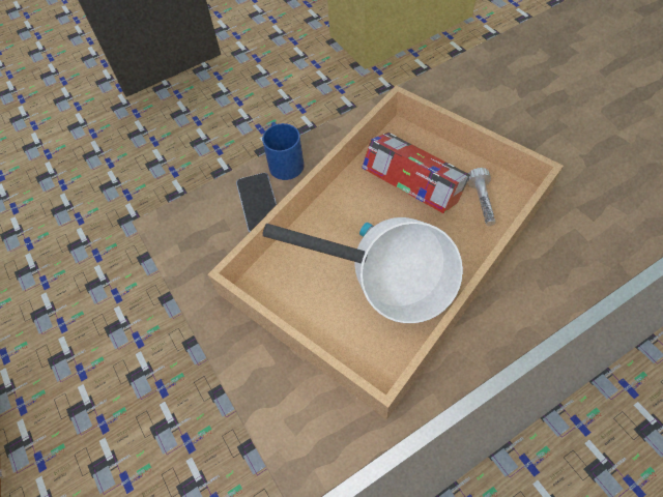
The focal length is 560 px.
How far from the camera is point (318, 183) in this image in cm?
115.3

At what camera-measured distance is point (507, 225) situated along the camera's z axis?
1.118 metres

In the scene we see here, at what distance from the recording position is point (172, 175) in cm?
238.9

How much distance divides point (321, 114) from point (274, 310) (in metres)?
1.652

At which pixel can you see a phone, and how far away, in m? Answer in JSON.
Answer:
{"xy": [256, 198], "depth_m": 1.182}

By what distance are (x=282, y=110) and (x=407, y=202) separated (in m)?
1.546

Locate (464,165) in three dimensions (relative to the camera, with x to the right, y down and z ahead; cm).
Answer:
(28.9, -18.1, 120.4)

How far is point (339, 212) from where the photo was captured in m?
1.157

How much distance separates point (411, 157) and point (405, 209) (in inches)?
4.30

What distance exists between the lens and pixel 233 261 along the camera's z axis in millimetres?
1035

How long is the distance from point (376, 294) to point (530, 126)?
57.2 centimetres

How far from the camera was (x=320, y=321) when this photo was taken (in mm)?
1030

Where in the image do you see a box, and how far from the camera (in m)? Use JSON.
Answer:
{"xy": [415, 172], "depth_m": 1.101}

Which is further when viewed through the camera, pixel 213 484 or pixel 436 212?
pixel 213 484

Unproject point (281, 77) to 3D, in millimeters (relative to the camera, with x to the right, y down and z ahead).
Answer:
(-242, -826, 2675)

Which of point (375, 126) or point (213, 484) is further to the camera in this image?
point (213, 484)

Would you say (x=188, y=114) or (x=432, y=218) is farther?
(x=188, y=114)

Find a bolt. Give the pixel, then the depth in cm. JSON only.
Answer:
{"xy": [481, 183], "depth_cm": 113.4}

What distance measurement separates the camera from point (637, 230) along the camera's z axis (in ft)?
3.601

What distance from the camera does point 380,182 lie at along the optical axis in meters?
1.192

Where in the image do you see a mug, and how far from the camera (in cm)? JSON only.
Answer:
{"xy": [283, 159], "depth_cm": 115.7}
